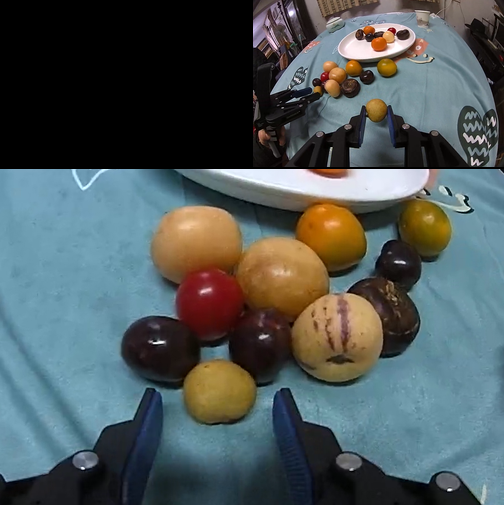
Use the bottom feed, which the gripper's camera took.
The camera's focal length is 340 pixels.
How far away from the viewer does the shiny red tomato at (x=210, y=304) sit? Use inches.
5.6 inches
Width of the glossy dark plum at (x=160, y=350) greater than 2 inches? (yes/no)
no
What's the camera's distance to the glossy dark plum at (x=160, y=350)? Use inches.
5.1 inches
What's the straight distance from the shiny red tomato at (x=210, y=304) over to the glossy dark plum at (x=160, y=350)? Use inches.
1.2 inches
